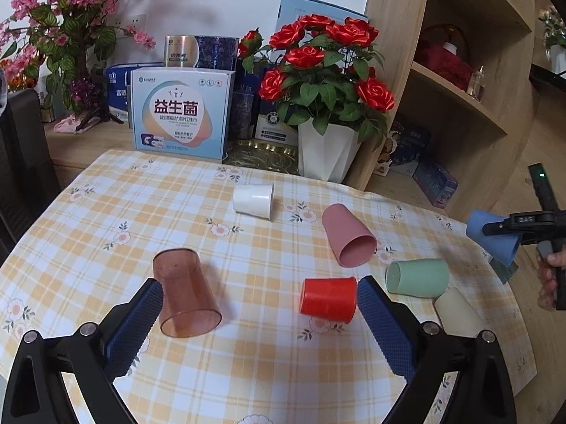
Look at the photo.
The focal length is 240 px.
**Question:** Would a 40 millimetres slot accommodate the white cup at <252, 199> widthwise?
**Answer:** No

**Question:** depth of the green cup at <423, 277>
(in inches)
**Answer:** 12.4

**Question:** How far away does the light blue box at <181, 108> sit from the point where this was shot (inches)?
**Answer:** 22.1

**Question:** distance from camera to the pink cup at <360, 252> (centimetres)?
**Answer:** 39.6

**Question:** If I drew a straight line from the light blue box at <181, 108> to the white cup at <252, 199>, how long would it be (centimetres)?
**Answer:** 34.3

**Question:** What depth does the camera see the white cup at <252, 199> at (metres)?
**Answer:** 0.414

